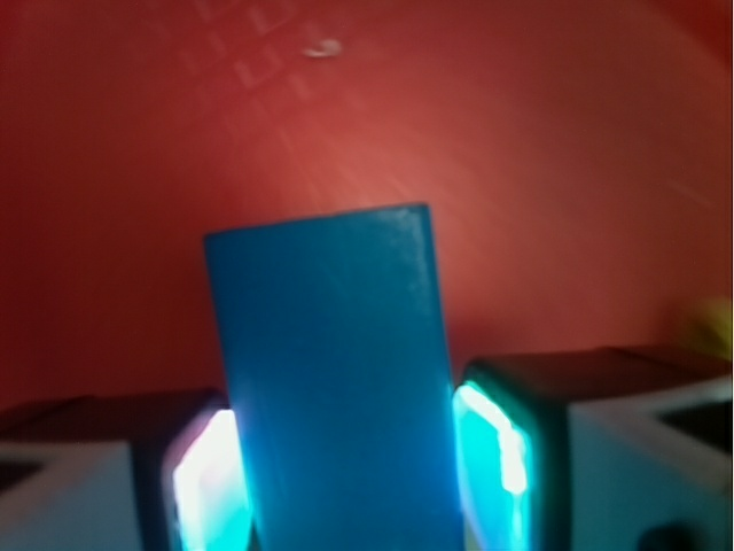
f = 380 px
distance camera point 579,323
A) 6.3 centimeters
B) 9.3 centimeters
B
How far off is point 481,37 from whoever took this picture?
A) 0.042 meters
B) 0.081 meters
B
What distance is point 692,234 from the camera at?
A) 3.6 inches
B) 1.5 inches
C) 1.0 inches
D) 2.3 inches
A
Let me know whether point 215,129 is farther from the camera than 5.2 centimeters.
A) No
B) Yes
B
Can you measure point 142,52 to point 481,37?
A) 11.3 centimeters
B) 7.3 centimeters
B
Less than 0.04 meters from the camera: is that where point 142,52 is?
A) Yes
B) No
B
